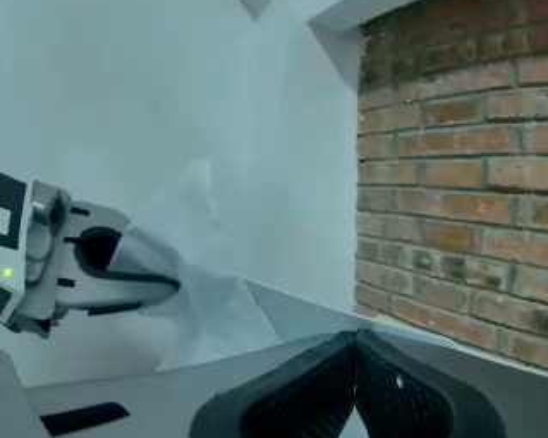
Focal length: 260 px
the spot at pixel [476, 66] z distance from camera: 31.2 cm
the spot at pixel [507, 162] z distance from camera: 29.2 cm
the spot at pixel [389, 181] z distance from camera: 50.6 cm
the spot at pixel [380, 358] z distance from camera: 8.2 cm
the spot at pixel [358, 164] z distance from camera: 58.0 cm
